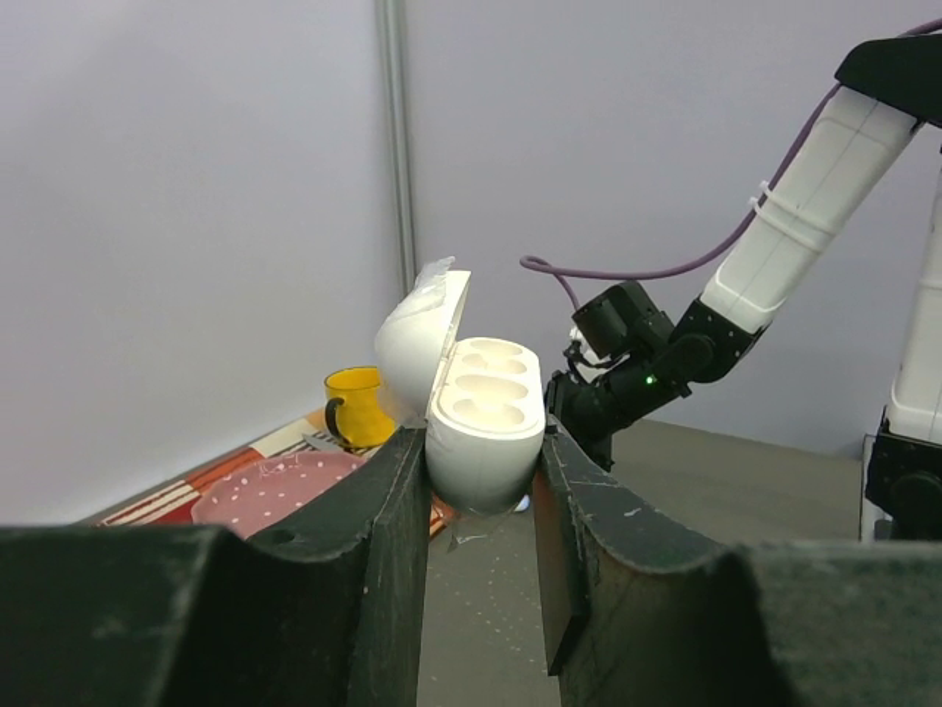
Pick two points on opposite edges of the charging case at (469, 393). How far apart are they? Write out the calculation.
Physical size ≈ 5.2 cm
Edges: (417, 291), (522, 495)
Size in pixels = √((522 - 417)² + (495 - 291)²) = 229 px
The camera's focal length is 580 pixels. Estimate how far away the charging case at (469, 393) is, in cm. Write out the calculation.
Distance = focal length × physical size / size in pixels = 580 × 5.2 / 229 = 13.2 cm
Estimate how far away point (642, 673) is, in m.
0.051
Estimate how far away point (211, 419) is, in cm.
76.9
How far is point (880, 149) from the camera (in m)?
0.368
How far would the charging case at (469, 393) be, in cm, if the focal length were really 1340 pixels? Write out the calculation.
Distance = focal length × physical size / size in pixels = 1340 × 5.2 / 229 = 30.4 cm
